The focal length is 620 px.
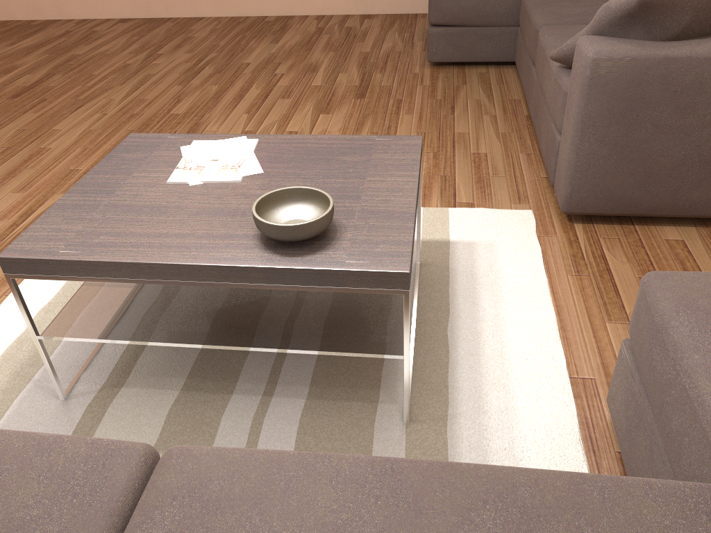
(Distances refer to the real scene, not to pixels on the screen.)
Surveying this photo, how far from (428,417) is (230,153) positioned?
3.63 feet

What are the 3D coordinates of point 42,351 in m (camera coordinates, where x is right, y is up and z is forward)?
(-0.94, -0.25, 1.84)

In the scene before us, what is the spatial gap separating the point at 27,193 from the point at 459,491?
3.01 meters

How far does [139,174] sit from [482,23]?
3.23 m

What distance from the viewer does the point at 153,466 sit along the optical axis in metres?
1.11

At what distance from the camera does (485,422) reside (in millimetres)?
1816

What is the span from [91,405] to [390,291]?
1071 millimetres

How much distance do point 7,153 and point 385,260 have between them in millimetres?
3091

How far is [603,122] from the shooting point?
7.97 ft

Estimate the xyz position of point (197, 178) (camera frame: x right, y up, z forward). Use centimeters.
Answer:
(-51, 28, 198)

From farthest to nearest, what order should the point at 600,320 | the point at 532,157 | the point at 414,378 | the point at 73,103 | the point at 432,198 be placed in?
1. the point at 73,103
2. the point at 532,157
3. the point at 432,198
4. the point at 600,320
5. the point at 414,378

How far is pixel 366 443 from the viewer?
1.77 metres

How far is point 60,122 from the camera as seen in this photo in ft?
13.3

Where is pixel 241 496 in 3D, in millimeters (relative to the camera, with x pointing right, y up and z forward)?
(-186, -377, 1008)

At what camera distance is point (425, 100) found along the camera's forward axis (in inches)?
161

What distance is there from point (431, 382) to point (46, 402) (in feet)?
4.03

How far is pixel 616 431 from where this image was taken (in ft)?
5.53

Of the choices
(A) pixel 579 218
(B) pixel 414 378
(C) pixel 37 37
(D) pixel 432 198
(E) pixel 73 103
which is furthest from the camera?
(C) pixel 37 37

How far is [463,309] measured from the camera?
2265 mm

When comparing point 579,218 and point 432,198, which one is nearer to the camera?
point 579,218

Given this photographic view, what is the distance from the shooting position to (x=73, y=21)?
6.58 m

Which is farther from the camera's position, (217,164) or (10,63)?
(10,63)

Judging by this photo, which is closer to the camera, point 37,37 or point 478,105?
point 478,105
